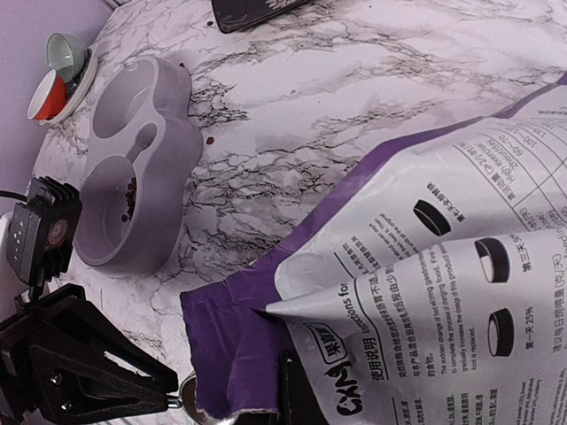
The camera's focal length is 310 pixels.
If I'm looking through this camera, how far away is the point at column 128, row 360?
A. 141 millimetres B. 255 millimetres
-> A
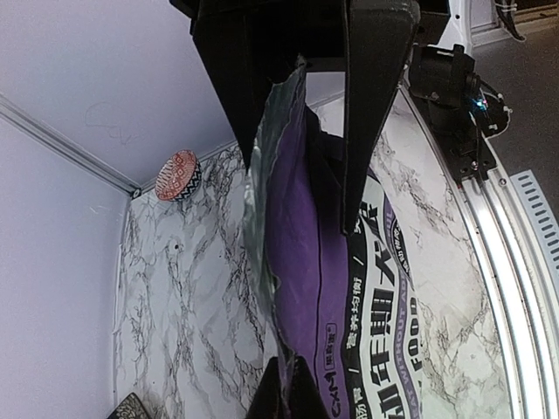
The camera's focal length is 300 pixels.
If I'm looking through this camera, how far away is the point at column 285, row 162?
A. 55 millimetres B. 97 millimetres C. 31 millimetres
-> B
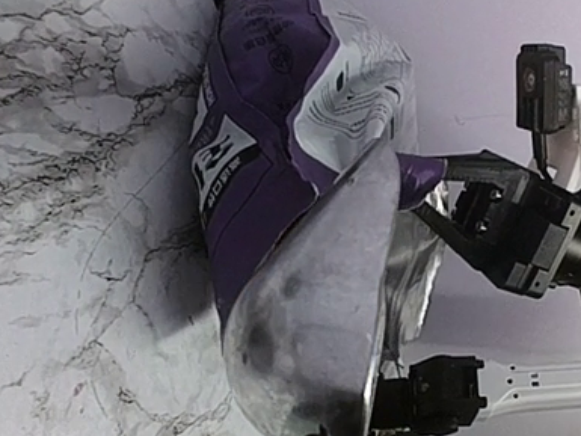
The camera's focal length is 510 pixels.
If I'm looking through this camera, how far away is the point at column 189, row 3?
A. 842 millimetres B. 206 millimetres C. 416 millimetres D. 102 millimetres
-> C
